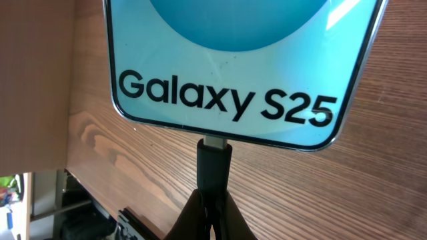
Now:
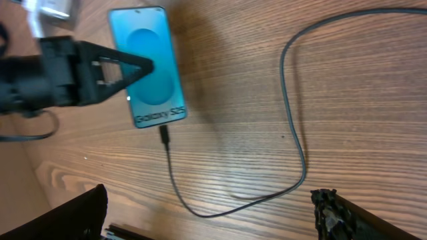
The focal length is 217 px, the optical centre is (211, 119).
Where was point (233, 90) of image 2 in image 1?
[404, 140]
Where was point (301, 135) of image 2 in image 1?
out of view
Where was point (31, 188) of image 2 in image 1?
[59, 131]
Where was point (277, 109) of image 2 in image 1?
out of view
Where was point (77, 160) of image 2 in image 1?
[124, 127]
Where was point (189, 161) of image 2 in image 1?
[276, 191]
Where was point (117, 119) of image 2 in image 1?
hidden
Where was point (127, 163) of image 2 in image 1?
[186, 156]
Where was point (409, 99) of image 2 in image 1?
out of view
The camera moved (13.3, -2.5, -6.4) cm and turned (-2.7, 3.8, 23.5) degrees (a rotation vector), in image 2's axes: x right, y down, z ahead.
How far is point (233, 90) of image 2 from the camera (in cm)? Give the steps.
In image 1: (404, 140)
Lens distortion: small
With the camera's turn undone = (404, 140) rotated by (2.7, -3.8, -23.5) degrees = (372, 57)
Parallax in x = 372 - 233 = 139 px
Pixels from centre = 372 - 211 = 161 px
Depth = (focal length × move right - pixels from centre × move ahead) / parallax = (217 × 13.3 - 161 × (-6.4)) / 139 = (2886.1 - (-1030.4)) / 139 = 3916.5 / 139 = 28.2 cm
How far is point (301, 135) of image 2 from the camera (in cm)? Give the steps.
In image 1: out of view, so can't triangulate
Depth by eye ≈ 25.3 cm
